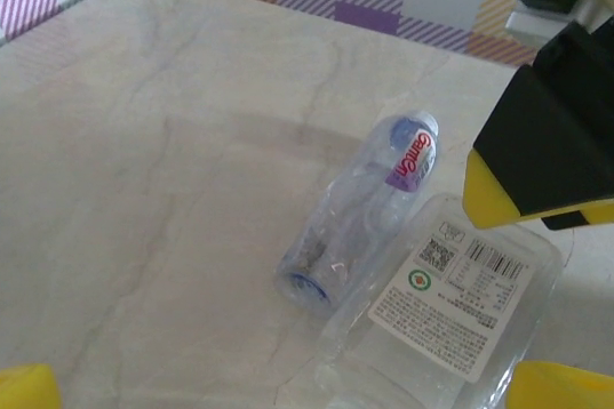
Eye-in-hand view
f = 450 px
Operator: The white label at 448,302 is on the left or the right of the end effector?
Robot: right
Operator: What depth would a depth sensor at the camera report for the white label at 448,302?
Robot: around 23.6 centimeters
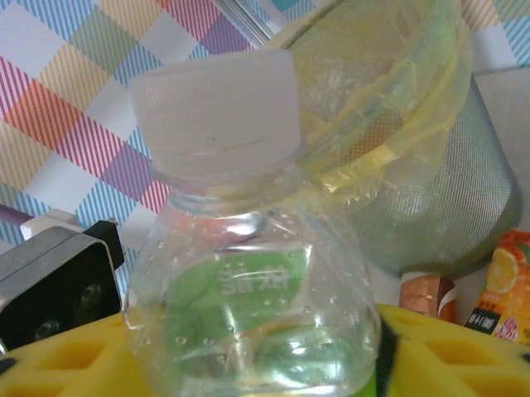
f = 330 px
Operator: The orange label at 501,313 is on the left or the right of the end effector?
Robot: right
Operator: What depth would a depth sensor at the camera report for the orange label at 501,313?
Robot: around 28.5 centimeters
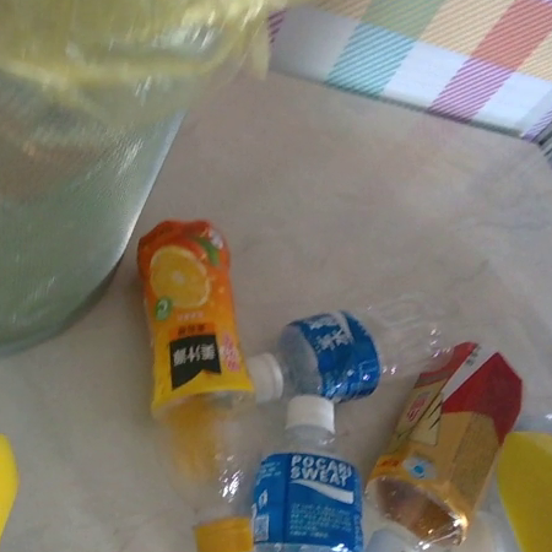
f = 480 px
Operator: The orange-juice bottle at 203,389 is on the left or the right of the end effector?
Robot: left
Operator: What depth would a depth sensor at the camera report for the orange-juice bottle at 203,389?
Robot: around 26.5 centimeters
